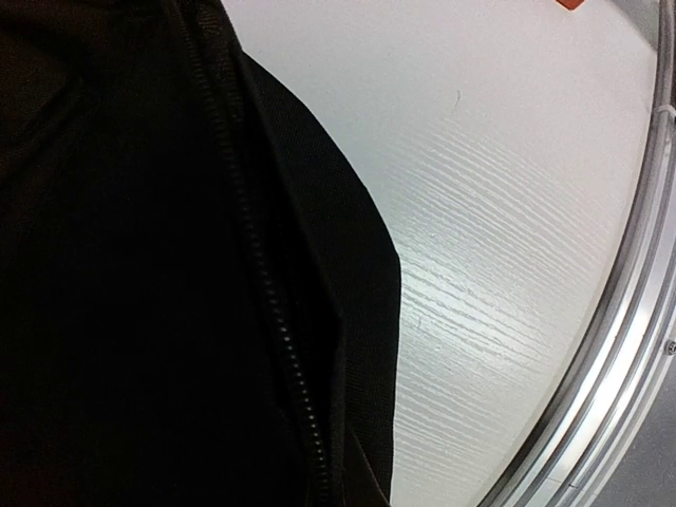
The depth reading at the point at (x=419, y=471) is 7.0 in.
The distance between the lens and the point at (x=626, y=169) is 7.4 in.
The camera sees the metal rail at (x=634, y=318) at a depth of 6.9 in.
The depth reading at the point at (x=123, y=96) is 5.4 in.
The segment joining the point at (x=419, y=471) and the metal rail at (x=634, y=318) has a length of 6.8 in.
